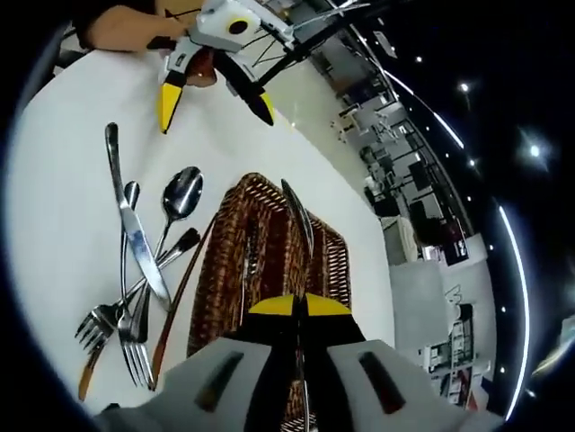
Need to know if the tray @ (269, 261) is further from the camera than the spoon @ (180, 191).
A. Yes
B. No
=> A
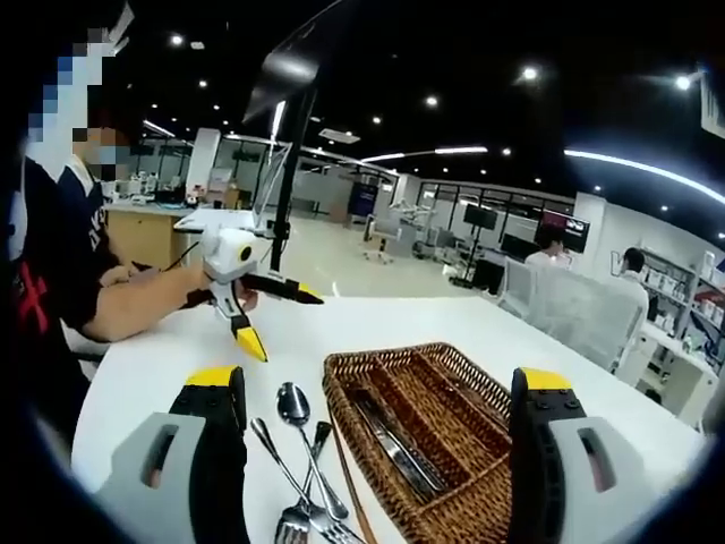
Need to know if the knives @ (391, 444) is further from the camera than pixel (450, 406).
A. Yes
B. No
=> B
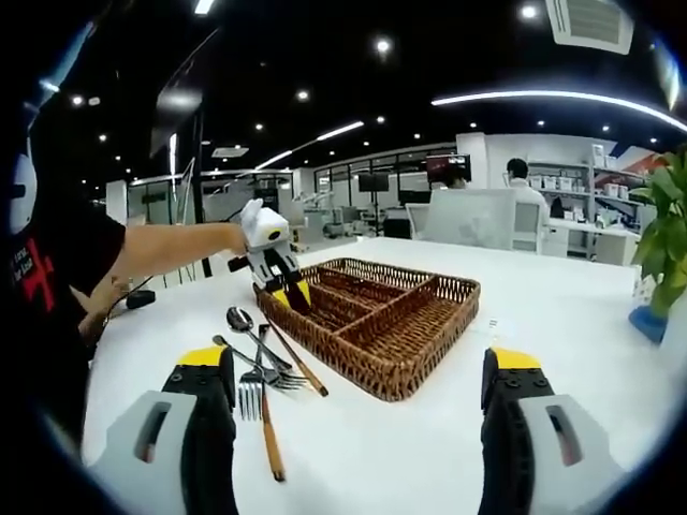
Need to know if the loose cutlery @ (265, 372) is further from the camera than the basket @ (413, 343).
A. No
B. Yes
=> A
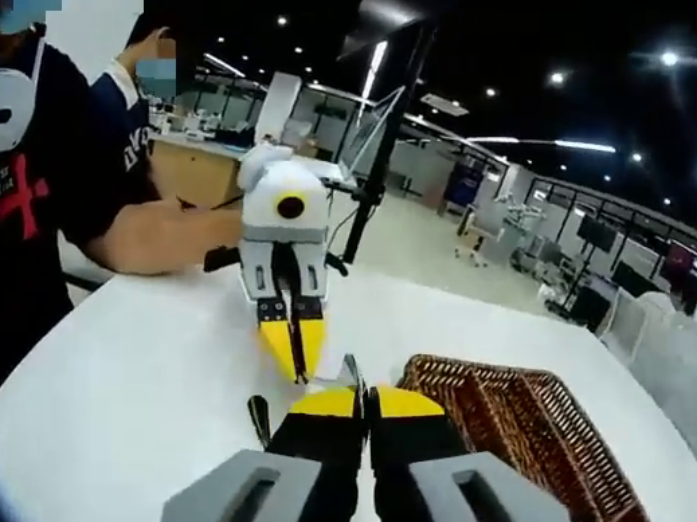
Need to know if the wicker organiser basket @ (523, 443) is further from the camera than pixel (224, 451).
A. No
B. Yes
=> B
